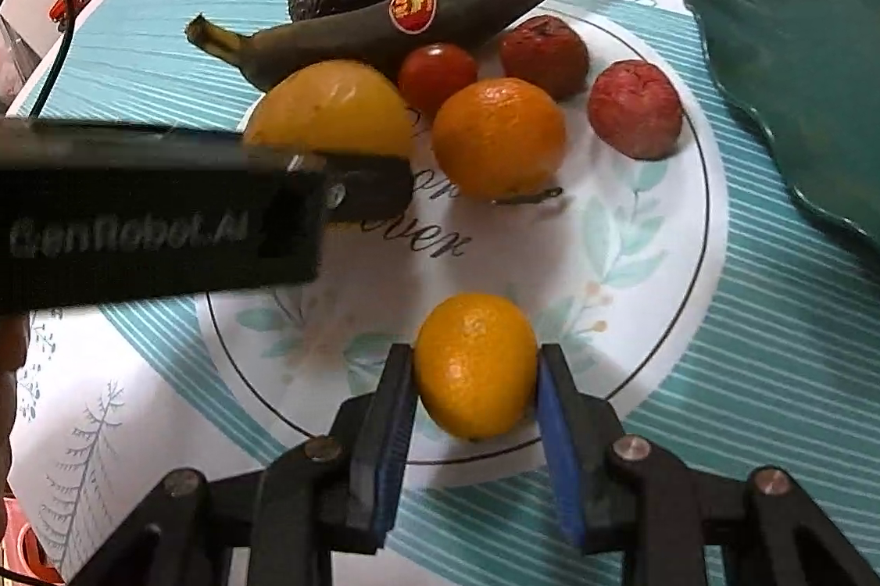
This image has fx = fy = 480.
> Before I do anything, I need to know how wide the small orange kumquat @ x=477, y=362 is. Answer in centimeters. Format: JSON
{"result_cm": 2.9}
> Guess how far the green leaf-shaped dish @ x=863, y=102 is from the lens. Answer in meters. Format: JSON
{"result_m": 0.139}
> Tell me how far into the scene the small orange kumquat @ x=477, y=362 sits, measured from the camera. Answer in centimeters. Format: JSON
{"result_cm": 10.4}
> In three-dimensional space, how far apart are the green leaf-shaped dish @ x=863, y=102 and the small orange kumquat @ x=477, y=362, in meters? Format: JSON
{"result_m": 0.179}
